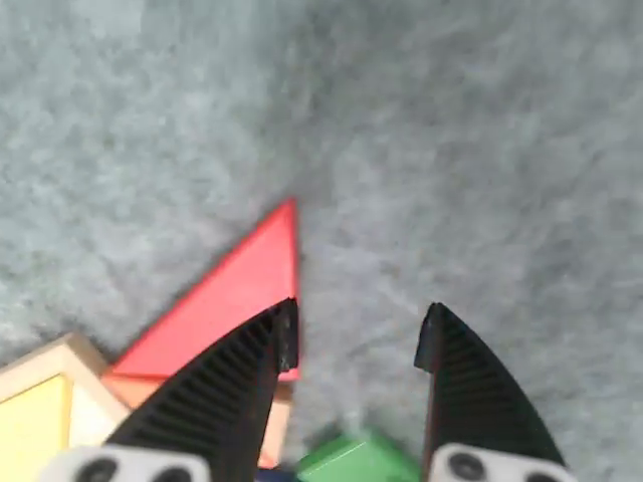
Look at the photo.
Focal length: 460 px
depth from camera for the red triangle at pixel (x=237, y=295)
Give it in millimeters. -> 152
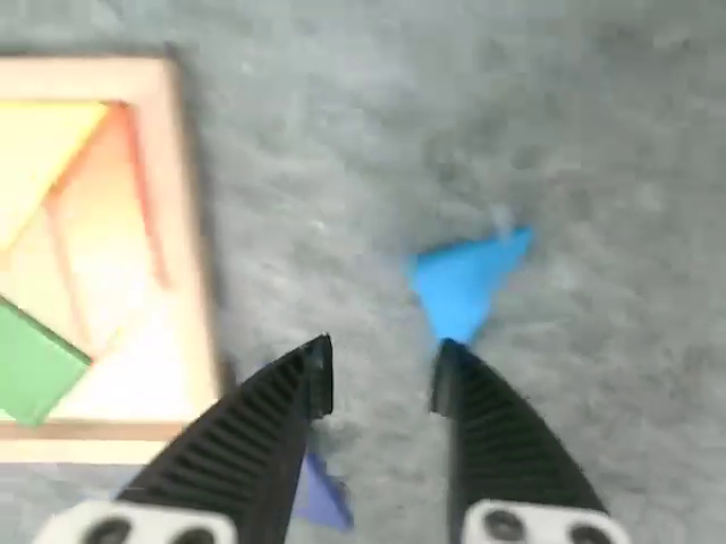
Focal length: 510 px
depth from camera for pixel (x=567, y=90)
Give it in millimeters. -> 129
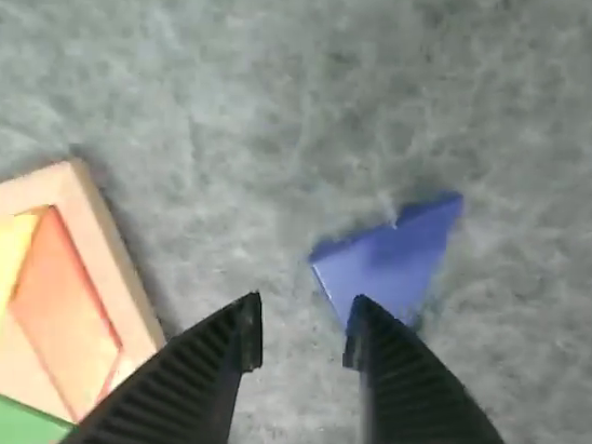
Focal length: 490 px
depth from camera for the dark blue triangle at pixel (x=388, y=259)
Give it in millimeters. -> 146
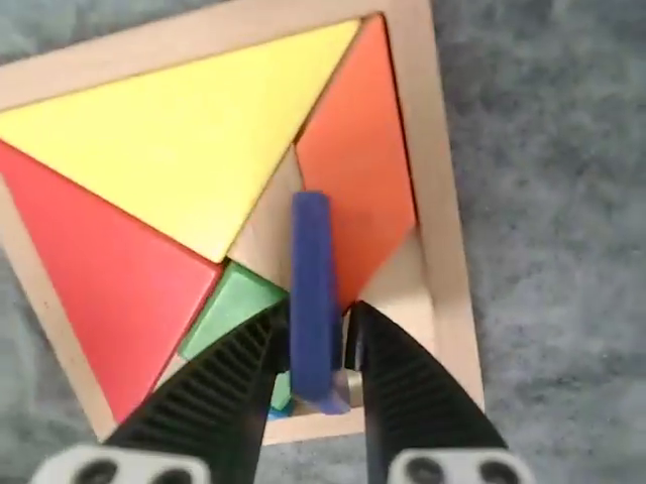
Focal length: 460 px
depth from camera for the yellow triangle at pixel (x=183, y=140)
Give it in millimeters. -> 114
